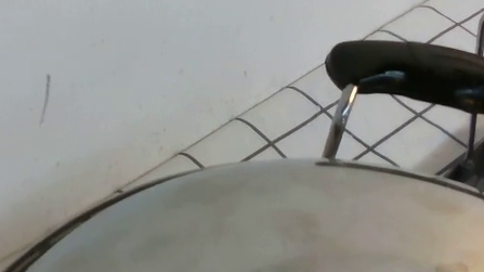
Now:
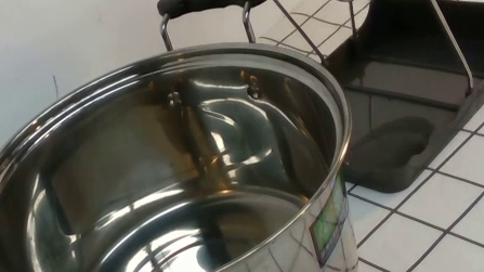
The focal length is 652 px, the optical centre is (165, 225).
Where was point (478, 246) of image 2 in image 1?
out of view
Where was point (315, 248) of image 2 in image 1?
out of view
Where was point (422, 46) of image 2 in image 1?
out of view
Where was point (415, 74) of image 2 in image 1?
out of view
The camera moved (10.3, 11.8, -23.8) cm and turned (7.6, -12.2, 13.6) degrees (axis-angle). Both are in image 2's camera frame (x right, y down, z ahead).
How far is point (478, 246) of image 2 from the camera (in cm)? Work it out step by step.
Same point in image 1: out of view, so can't triangulate
Depth ≈ 42.7 cm
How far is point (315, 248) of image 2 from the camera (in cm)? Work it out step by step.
Same point in image 1: out of view, so can't triangulate
Depth ≈ 33.8 cm
